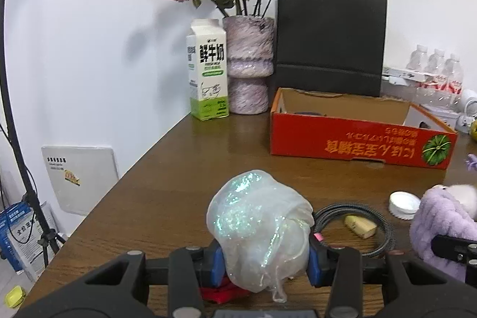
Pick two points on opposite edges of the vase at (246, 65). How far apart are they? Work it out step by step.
True span ~ 10.5 cm
Opposite edges: (227, 65), (273, 65)
Span in the image = 273 - 227 = 46 px
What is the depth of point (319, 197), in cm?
32.3
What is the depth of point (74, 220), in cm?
101.4
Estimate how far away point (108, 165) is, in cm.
85.2
